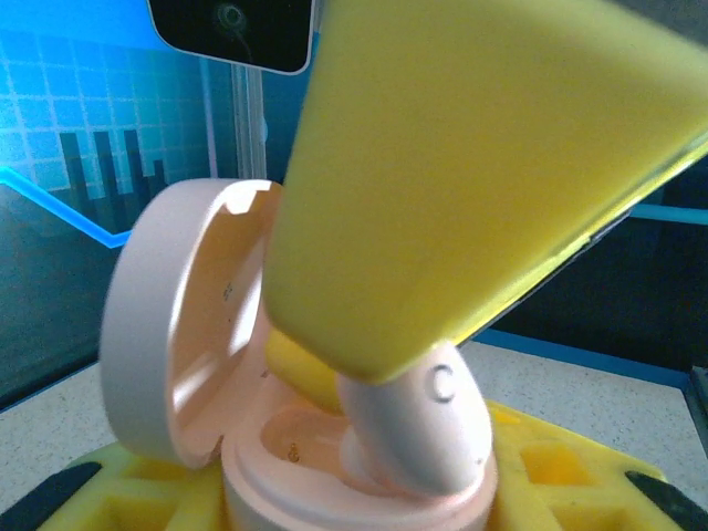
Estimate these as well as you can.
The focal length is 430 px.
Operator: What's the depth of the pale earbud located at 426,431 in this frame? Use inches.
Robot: 1.6
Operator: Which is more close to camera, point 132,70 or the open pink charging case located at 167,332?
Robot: open pink charging case located at 167,332
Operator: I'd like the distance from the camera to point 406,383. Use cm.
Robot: 4.0
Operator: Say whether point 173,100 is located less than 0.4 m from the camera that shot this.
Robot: no
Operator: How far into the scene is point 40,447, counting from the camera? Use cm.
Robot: 43.3
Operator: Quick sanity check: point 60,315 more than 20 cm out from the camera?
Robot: yes
